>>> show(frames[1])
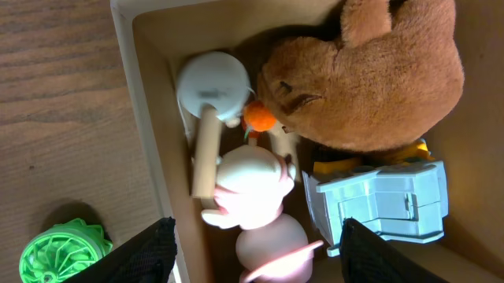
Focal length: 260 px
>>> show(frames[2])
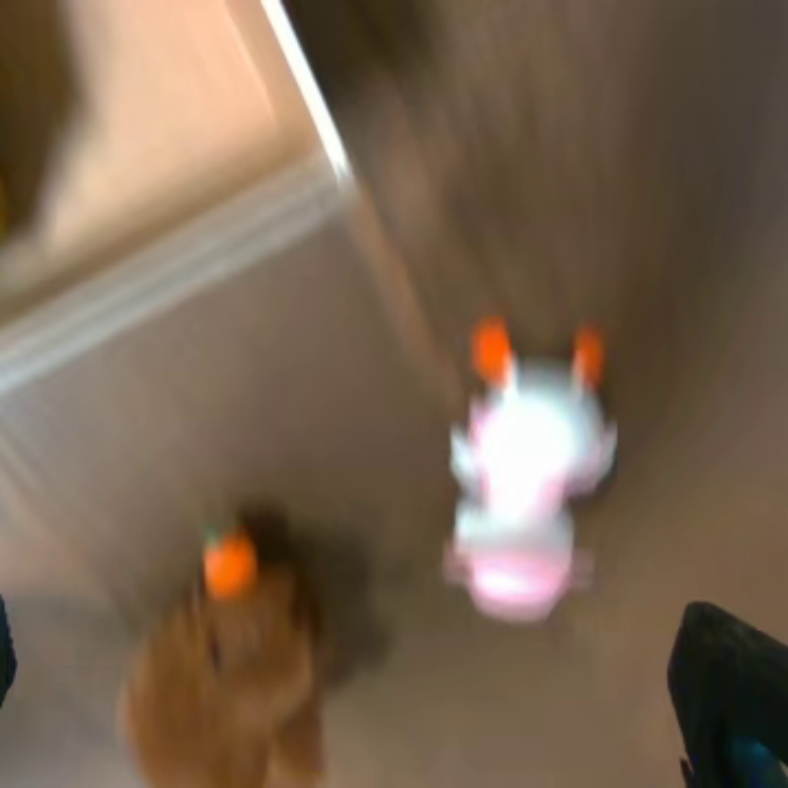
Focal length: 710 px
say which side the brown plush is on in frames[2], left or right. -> left
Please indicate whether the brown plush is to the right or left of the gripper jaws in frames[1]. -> right
